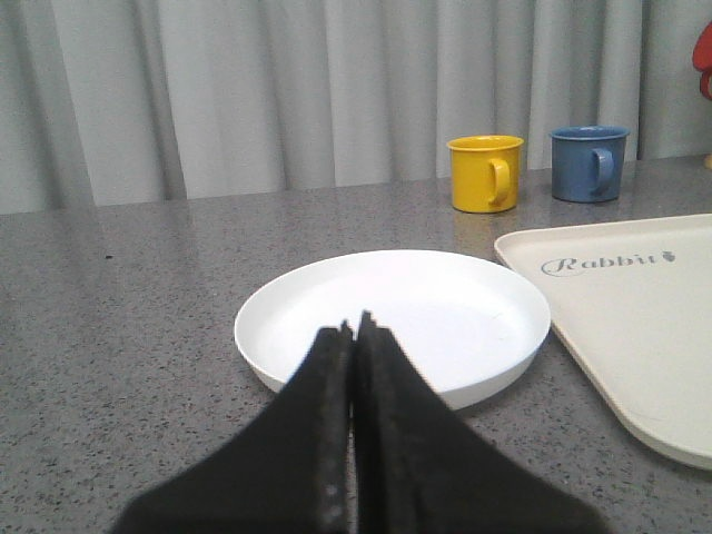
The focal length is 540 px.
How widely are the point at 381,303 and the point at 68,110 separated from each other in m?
0.532

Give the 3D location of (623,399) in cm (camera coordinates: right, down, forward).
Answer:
(12.4, 7.4, 25.7)

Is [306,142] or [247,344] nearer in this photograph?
[247,344]

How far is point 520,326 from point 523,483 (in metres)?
0.274

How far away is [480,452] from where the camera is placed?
0.071 meters

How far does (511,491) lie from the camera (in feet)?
0.204

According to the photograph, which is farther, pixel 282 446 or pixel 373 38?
pixel 373 38

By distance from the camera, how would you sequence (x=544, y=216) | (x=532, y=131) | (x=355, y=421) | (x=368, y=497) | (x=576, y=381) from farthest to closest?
(x=532, y=131)
(x=544, y=216)
(x=576, y=381)
(x=355, y=421)
(x=368, y=497)

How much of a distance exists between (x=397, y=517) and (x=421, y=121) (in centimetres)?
68.3

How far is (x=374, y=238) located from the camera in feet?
1.690

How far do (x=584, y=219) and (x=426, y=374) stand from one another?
29.5cm

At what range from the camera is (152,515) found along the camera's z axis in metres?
0.053

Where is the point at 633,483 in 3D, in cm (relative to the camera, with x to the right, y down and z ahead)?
(10.6, 9.2, 21.0)

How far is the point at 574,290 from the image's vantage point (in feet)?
1.209

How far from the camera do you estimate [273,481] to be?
0.062 m

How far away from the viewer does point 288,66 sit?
0.688 meters

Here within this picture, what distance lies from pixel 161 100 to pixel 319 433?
698mm

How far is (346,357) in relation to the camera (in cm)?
10.8

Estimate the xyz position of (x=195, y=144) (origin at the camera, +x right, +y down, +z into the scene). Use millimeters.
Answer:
(-207, -126, 701)

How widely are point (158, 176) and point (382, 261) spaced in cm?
41.8

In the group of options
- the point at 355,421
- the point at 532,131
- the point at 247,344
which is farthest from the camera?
the point at 532,131

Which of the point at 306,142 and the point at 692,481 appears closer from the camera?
the point at 692,481

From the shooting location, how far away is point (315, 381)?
94mm
